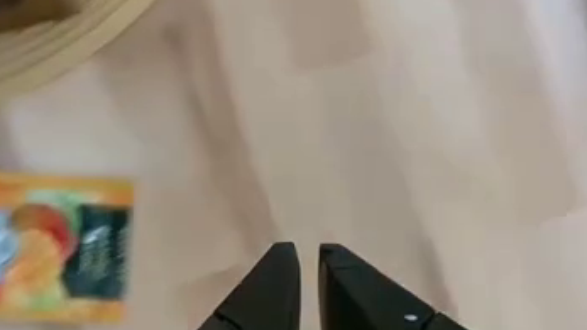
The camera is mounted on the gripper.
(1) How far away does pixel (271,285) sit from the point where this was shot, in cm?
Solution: Pixel (271,285) appears at a camera distance of 8.6 cm.
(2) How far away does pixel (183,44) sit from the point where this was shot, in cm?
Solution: Pixel (183,44) appears at a camera distance of 25.7 cm.
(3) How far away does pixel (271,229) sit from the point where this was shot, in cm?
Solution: Pixel (271,229) appears at a camera distance of 26.6 cm.
